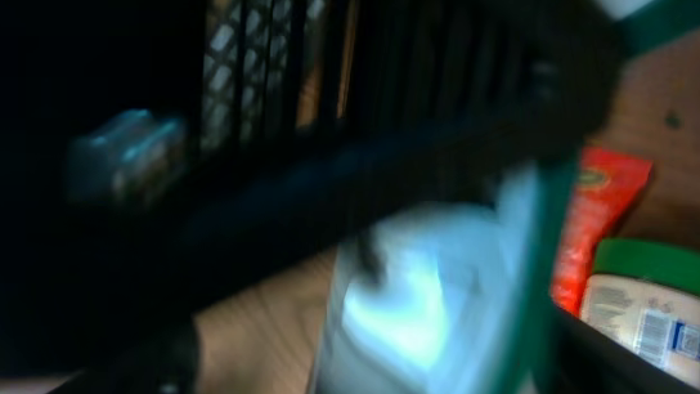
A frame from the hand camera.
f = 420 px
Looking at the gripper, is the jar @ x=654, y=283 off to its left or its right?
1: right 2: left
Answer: 1: right
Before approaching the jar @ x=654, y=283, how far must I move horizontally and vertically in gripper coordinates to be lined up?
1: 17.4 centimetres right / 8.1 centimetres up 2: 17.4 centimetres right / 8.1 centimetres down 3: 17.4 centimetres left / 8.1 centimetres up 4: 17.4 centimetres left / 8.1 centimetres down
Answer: 2: 17.4 centimetres right / 8.1 centimetres down
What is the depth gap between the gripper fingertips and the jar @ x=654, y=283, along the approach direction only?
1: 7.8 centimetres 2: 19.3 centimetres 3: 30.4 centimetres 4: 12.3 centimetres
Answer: 4: 12.3 centimetres
